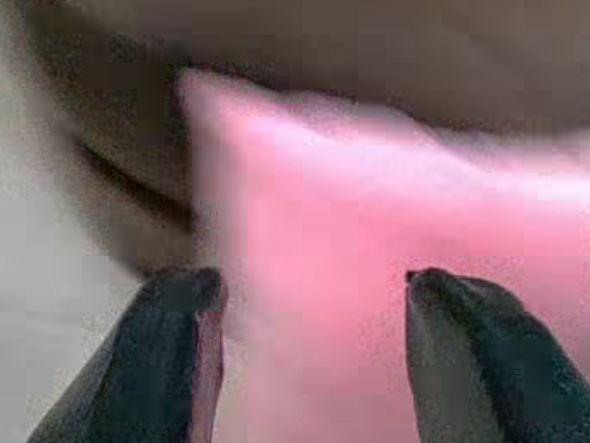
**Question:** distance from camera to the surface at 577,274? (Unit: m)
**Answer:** 0.317 m

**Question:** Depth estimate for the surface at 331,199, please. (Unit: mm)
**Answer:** 340 mm

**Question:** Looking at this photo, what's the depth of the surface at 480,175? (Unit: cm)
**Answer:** 32.0 cm

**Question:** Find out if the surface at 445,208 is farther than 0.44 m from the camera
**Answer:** No

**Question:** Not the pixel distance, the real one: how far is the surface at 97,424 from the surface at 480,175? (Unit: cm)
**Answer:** 27.8 cm

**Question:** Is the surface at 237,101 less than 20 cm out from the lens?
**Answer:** No

